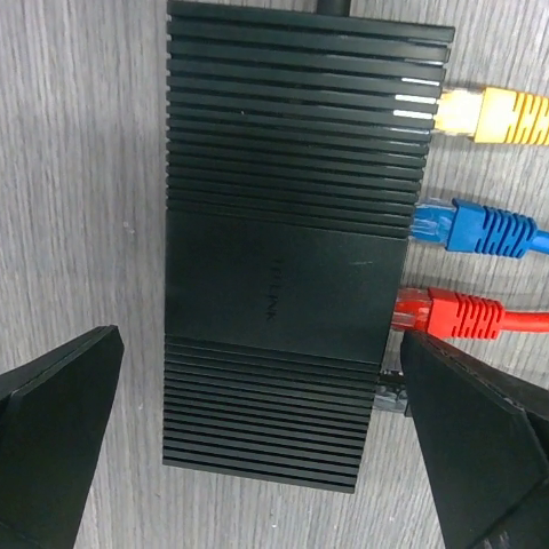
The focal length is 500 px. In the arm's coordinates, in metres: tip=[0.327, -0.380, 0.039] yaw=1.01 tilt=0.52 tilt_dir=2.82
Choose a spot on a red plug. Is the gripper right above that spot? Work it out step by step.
Red plug: pixel (445, 313)
Where the gripper would land: (258, 336)
Gap right in the picture: about 0.054 m
Gap up in the picture: about 0.009 m
Picture right, in the arm's axes = (cos(yaw), sin(yaw)) = (cos(1.01), sin(1.01)) = (0.532, 0.847)
Picture up, in the arm's axes = (-sin(yaw), cos(yaw)) = (-0.847, 0.532)
Move = gap right * picture right + gap up * picture up = 0.054 * (0.532, 0.847) + 0.009 * (-0.847, 0.532) = (0.021, 0.051) m
New position = tip + move = (0.327, -0.380) + (0.021, 0.051) = (0.348, -0.329) m
Length of the move = sqrt(0.021^2 + 0.051^2) = 0.055 m
Lined up (within 0.02 m)? 0.055 >= 0.02, so no
